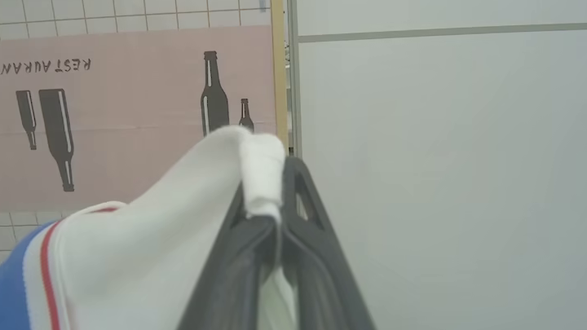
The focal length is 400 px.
Give me the depth of pixel x=63, y=204.
a: 31.1 centimeters b: 46.3 centimeters c: 68.8 centimeters d: 102.5 centimeters
Answer:
c
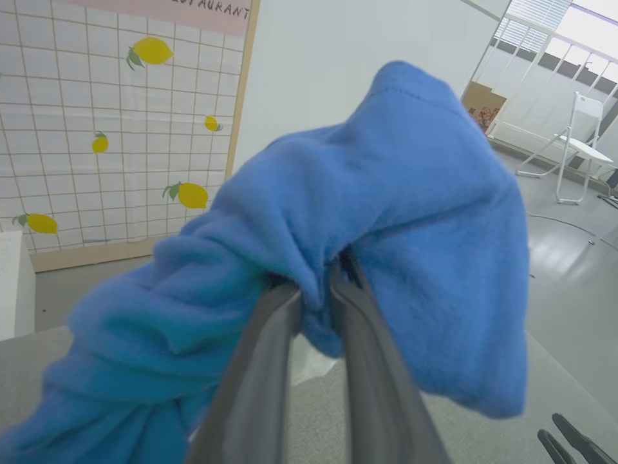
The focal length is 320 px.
Give me the depth of pixel x=212, y=21.
a: 59.6 centimeters b: 111.5 centimeters c: 208.7 centimeters
Answer:
a
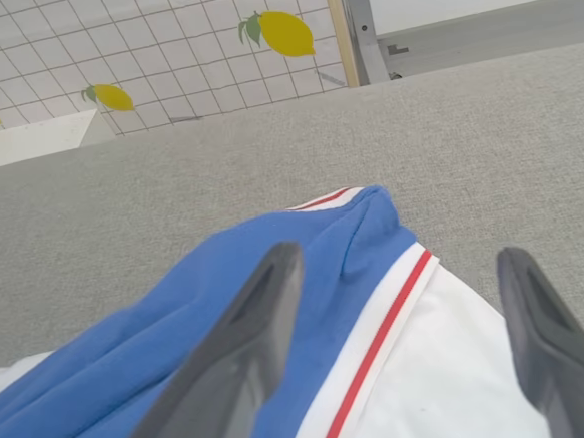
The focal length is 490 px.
Give me the depth of pixel x=374, y=247.
a: 23.7 centimeters b: 15.2 centimeters
Answer:
a
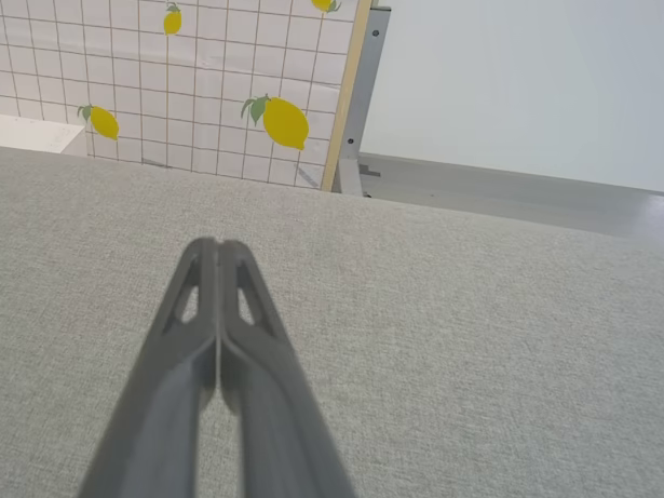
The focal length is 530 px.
Give me the depth of pixel x=555, y=442.
a: 45.1 centimeters b: 29.3 centimeters
Answer:
b
